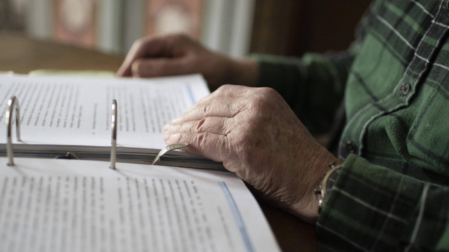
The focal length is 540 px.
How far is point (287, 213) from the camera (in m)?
0.449
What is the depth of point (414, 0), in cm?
58.9
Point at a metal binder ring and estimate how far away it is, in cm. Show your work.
Position in the image: (113, 133)
Edges: (112, 169), (114, 99)
Size in the image = √((114 - 112)² + (169 - 99)²) = 70 px
Actual size ≈ 5.5 cm
Depth = focal length · actual size / size in the image = 540 · 5.5 / 70 = 42.4 cm
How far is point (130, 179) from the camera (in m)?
0.418
